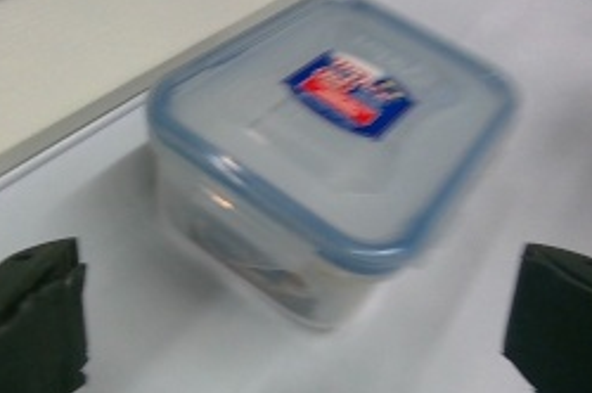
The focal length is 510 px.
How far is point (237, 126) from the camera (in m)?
0.148
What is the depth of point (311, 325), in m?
0.172
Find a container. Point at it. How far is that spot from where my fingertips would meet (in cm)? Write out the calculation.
Where the fingertips would meet: at (295, 280), depth ~ 11.2 cm
Container: at (327, 145), depth ~ 14.9 cm
Forward = object depth - fingertip depth = 14.9 - 11.2 = 3.7 cm
Right of the fingertips ~ 1.3 cm
Down from the fingertips ~ -3.7 cm
Total distance = sqrt(forward**2 + right**2 + down**2) = sqrt(3.7**2 + 1.3**2 + (-3.7)**2) = 5.4 cm
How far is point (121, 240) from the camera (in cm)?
17.9
